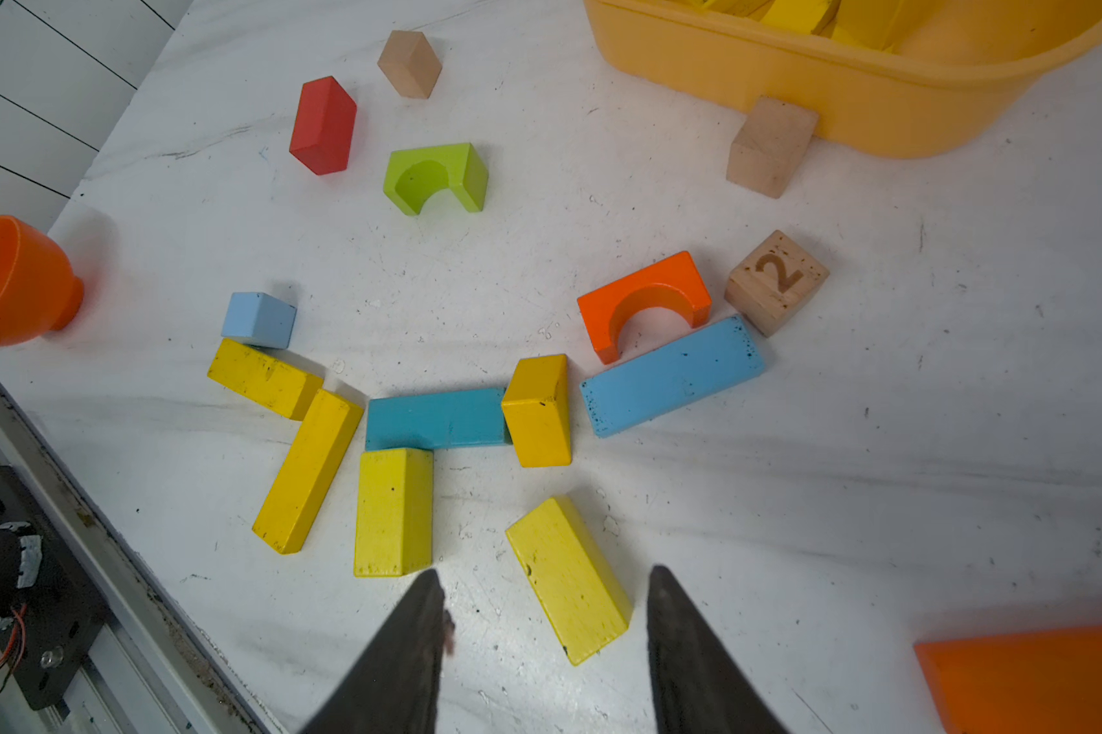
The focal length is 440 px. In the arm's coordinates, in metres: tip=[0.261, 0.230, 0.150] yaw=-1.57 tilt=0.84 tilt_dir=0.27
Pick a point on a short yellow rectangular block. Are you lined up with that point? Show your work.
Short yellow rectangular block: at (253, 373)
Going straight down, the gripper lands at: (619, 546)
Gap right in the image ≈ -0.245 m
Gap up in the image ≈ 0.096 m
Image right, in the arm's axes = (cos(yaw), sin(yaw)) = (cos(-1.57), sin(-1.57)) = (0.001, -1.000)
Image up, in the arm's axes = (-sin(yaw), cos(yaw)) = (1.000, 0.001)
Move = gap right * image right + gap up * image up = -0.245 * (0.001, -1.000) + 0.096 * (1.000, 0.001) = (0.096, 0.245) m
New position = tip + move = (0.261, 0.230) + (0.096, 0.245) = (0.357, 0.475) m
Distance to move = sqrt(0.096^2 + 0.245^2) = 0.263 m
Lined up (within 0.02 m)? 0.263 >= 0.02, so no
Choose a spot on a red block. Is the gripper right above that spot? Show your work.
Red block: at (327, 107)
Going straight down, the gripper lands at: (619, 546)
Gap right in the image ≈ -0.201 m
Gap up in the image ≈ 0.282 m
Image right, in the arm's axes = (cos(yaw), sin(yaw)) = (cos(-1.57), sin(-1.57)) = (0.001, -1.000)
Image up, in the arm's axes = (-sin(yaw), cos(yaw)) = (1.000, 0.001)
Move = gap right * image right + gap up * image up = -0.201 * (0.001, -1.000) + 0.282 * (1.000, 0.001) = (0.282, 0.201) m
New position = tip + move = (0.261, 0.230) + (0.282, 0.201) = (0.543, 0.431) m
Distance to move = sqrt(0.282^2 + 0.201^2) = 0.346 m
Lined up (within 0.02 m)? 0.346 >= 0.02, so no
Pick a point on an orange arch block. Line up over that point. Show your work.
Orange arch block: at (668, 285)
Going straight down, the gripper lands at: (619, 546)
Gap right in the image ≈ 0.034 m
Gap up in the image ≈ 0.113 m
Image right, in the arm's axes = (cos(yaw), sin(yaw)) = (cos(-1.57), sin(-1.57)) = (0.001, -1.000)
Image up, in the arm's axes = (-sin(yaw), cos(yaw)) = (1.000, 0.001)
Move = gap right * image right + gap up * image up = 0.034 * (0.001, -1.000) + 0.113 * (1.000, 0.001) = (0.113, -0.034) m
New position = tip + move = (0.261, 0.230) + (0.113, -0.034) = (0.374, 0.196) m
Distance to move = sqrt(0.113^2 + (-0.034)^2) = 0.118 m
Lined up before the move (within 0.02 m)? 0.118 >= 0.02, so no
